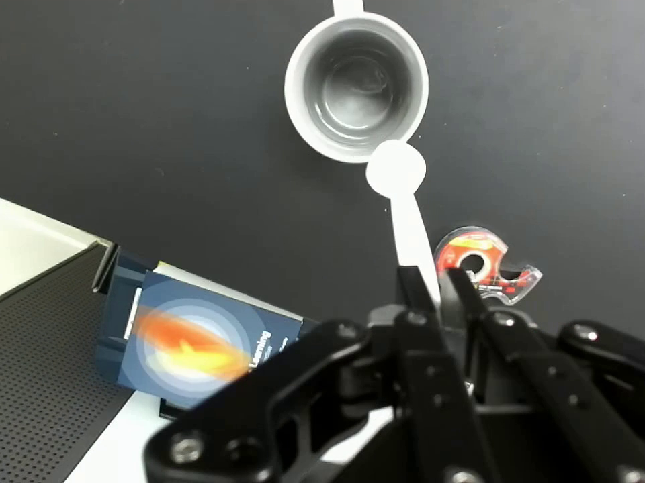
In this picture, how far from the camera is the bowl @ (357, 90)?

0.408 metres

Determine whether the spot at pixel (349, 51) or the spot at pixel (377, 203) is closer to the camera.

the spot at pixel (349, 51)

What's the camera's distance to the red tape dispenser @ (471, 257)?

0.437 metres

